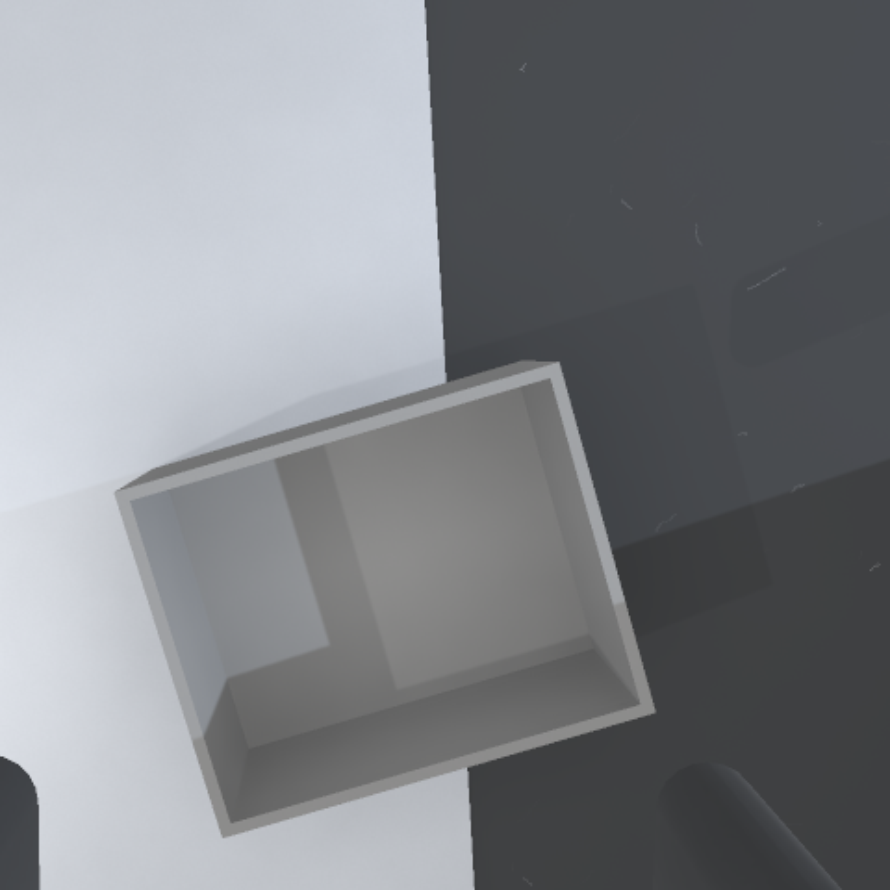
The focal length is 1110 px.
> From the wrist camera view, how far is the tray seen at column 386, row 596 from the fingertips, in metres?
0.153 metres away.
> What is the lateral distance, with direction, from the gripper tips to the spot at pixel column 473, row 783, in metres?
About 0.031 metres right.
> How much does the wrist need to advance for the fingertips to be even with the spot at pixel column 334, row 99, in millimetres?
157 millimetres forward.
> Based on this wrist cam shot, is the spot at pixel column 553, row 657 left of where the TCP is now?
no
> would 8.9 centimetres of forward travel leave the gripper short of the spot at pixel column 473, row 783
yes
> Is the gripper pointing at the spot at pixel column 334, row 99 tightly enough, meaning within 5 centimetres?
no
